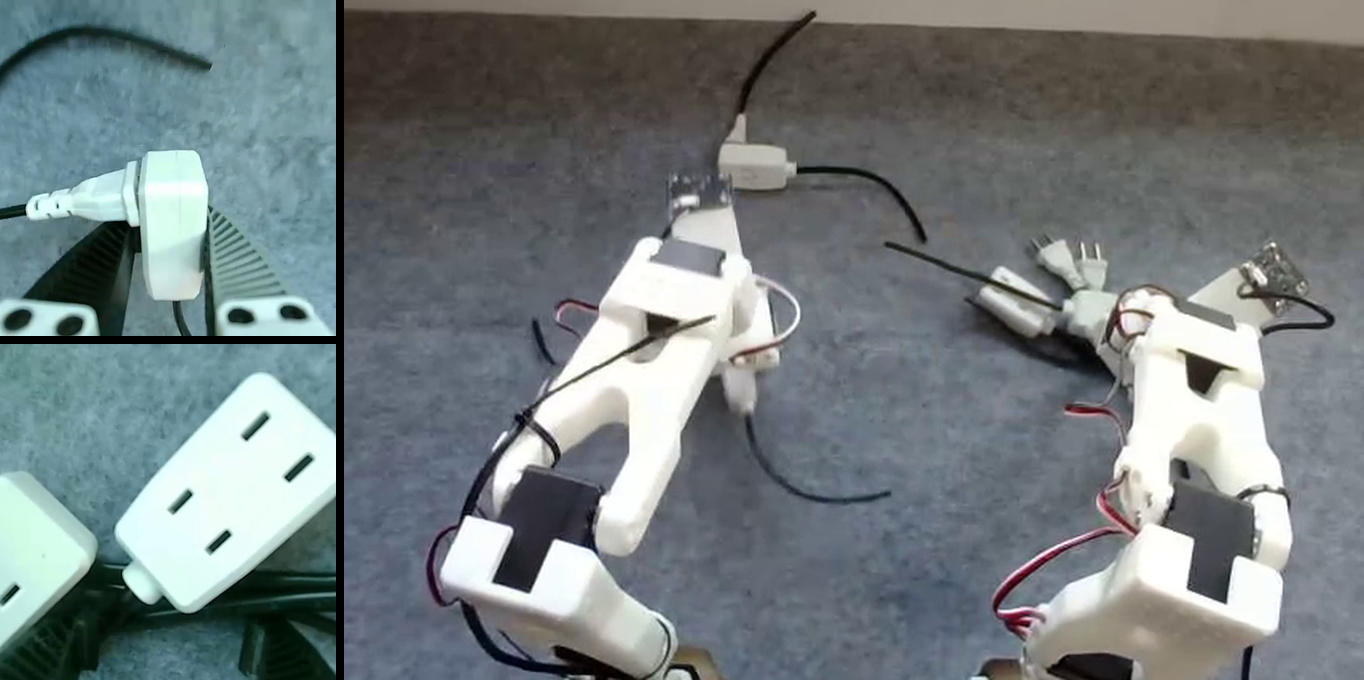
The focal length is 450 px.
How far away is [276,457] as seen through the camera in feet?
0.372

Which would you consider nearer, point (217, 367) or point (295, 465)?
point (295, 465)

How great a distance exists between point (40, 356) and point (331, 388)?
9.6cm

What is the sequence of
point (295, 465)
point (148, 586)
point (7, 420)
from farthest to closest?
point (7, 420) > point (148, 586) > point (295, 465)

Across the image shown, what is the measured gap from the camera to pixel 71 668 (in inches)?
4.19

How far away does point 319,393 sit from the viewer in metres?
0.145

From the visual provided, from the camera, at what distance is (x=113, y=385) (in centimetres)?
15.2

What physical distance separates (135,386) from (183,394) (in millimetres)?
16

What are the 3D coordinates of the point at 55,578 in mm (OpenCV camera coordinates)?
(-31, 18, 122)

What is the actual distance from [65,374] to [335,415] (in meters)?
0.089

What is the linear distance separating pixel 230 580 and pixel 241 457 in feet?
0.107

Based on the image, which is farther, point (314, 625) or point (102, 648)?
point (102, 648)

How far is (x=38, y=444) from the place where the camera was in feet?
0.519

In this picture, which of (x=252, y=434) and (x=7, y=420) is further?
(x=7, y=420)

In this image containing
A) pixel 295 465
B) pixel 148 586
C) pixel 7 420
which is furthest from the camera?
pixel 7 420

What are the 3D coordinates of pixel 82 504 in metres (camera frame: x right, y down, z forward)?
(-0.031, -0.003, 0.159)

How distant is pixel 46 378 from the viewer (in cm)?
15.5

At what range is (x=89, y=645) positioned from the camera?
11.3 cm

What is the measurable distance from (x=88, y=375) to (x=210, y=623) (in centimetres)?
9.6

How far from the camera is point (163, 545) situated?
12.2cm

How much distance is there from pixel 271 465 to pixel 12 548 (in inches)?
2.86

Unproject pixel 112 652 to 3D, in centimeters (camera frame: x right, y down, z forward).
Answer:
(-2.1, 5.3, 16.6)

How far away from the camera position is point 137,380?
0.151 meters
